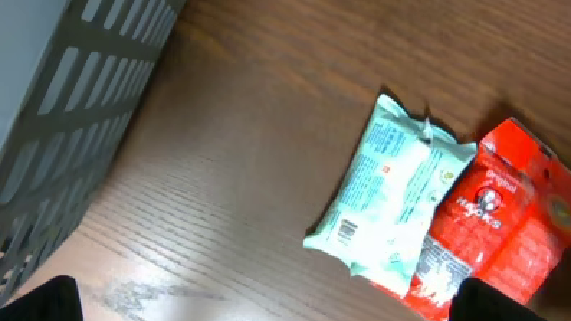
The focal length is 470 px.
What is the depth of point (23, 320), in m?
0.077
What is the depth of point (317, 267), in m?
0.382
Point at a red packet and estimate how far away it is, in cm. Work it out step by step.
Pixel: (519, 209)
Edge pixels: (419, 313), (559, 161)
Size in pixels = √((559 - 419)² + (313 - 161)²) = 207 px
True size ≈ 15.7 cm
Depth = focal length × true size / size in pixels = 470 × 15.7 / 207 = 35.6 cm
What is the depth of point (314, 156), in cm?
37.5
